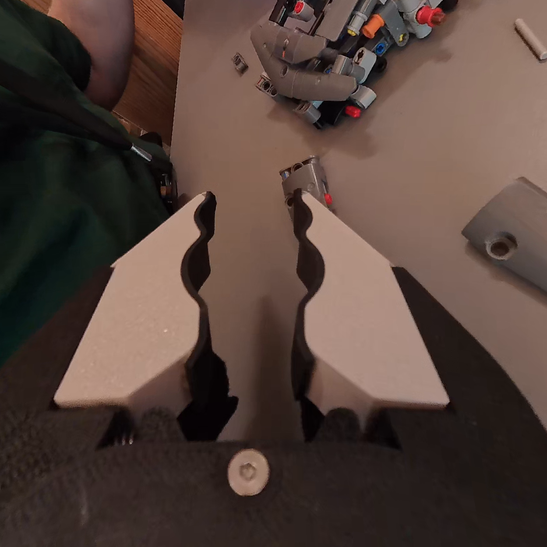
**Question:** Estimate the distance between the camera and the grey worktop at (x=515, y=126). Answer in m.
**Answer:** Approximately 0.131 m.

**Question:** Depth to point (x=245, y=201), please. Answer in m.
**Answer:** Approximately 0.220 m.

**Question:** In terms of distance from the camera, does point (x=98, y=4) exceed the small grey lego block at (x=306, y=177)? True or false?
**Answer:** True.

